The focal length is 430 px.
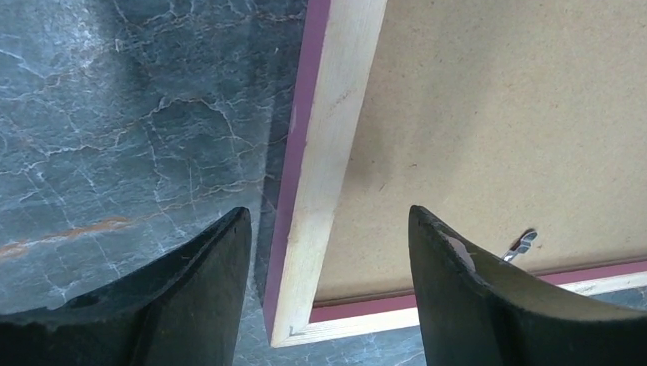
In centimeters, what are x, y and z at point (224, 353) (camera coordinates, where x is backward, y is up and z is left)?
(-11.4, -4.4, 2.6)

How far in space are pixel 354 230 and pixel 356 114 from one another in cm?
6.5

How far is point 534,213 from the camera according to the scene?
0.677 feet

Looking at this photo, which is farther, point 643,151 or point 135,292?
point 643,151

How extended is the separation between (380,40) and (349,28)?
0.074 ft

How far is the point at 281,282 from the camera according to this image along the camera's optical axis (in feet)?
0.541

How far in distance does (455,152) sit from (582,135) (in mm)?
62

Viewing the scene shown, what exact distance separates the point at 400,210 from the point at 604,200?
0.117 meters

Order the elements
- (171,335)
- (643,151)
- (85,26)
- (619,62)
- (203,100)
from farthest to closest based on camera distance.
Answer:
(643,151)
(619,62)
(203,100)
(85,26)
(171,335)

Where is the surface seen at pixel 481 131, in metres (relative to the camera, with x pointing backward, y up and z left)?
(-0.166, 0.020, -0.062)

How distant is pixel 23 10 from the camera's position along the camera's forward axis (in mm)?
104

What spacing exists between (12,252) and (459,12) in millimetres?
167

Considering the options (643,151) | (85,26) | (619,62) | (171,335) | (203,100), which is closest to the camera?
(171,335)

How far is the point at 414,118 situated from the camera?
0.154m

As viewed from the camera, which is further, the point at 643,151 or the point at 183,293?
the point at 643,151

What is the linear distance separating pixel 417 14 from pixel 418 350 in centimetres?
21.2

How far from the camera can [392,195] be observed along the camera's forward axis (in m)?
0.174

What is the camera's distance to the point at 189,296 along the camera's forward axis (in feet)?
0.287

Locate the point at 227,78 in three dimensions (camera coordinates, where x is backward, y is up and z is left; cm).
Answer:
(-12.9, 3.2, 2.9)

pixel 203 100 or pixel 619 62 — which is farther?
pixel 619 62

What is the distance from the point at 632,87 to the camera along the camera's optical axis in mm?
173

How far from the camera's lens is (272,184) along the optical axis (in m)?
0.159

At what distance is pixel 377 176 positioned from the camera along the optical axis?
6.53 inches
